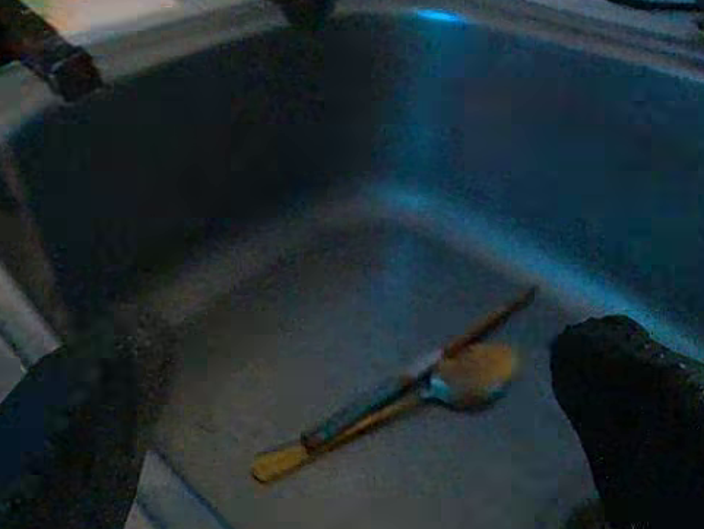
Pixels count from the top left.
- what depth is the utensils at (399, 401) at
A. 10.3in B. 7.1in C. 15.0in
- C. 15.0in
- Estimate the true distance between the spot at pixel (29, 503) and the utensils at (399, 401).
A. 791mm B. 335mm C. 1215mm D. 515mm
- B. 335mm
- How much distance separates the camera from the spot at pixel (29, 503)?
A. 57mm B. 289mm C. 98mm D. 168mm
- A. 57mm
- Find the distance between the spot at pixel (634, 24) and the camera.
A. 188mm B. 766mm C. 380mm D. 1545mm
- C. 380mm
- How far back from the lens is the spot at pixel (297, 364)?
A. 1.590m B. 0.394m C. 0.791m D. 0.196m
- B. 0.394m
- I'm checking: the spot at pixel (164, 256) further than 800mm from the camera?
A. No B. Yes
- A. No
